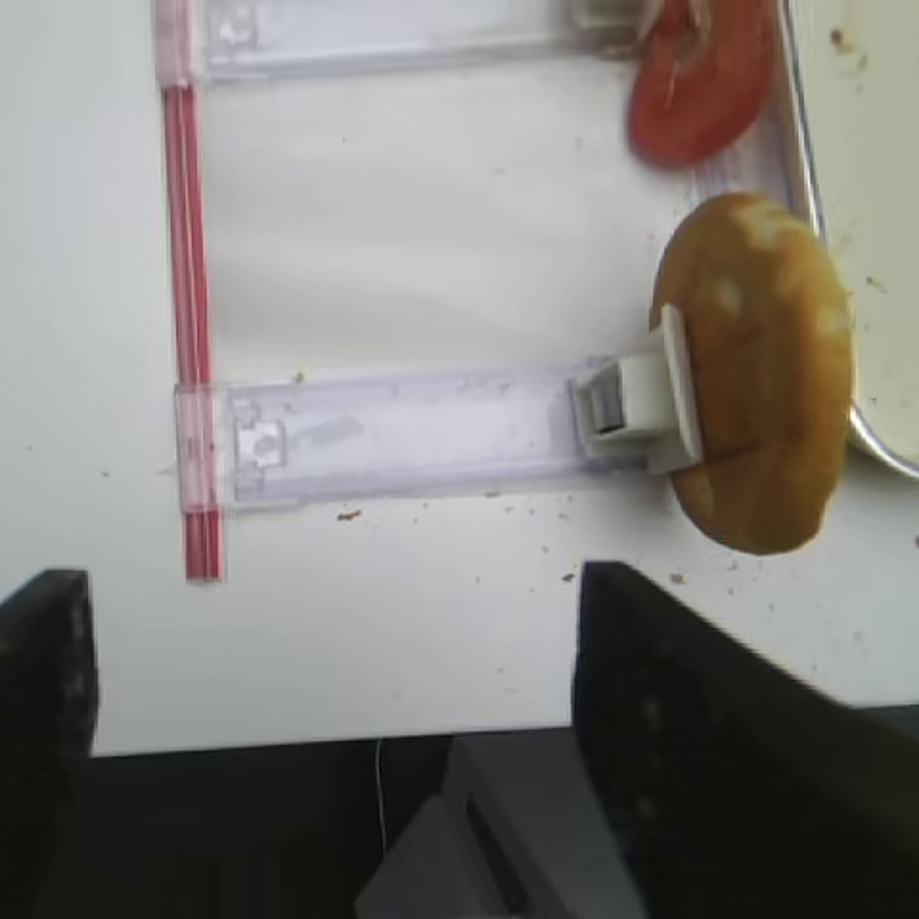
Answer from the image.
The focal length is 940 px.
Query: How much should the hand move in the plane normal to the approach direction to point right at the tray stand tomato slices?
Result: right by 112 millimetres, up by 58 millimetres
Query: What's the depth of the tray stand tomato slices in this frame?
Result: roughly 283 millimetres
